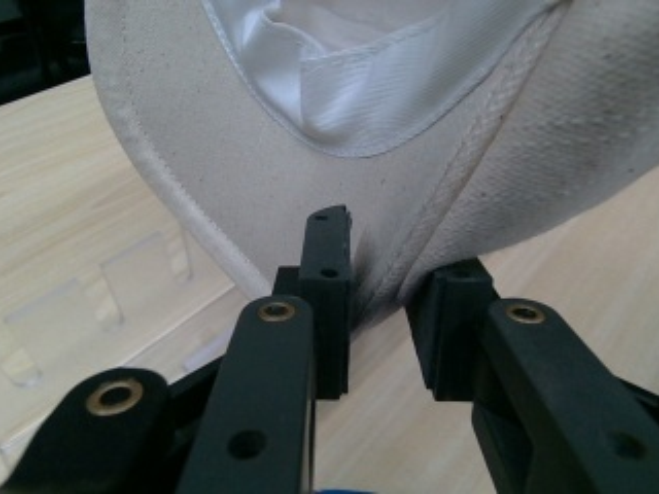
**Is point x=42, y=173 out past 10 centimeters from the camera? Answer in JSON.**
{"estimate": true}

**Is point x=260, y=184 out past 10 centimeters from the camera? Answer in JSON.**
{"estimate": true}

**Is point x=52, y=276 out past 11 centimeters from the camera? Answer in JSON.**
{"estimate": true}

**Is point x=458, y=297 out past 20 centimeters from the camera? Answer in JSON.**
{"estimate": false}

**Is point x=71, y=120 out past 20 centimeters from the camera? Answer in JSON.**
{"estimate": true}

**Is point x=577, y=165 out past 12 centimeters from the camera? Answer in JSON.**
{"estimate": false}

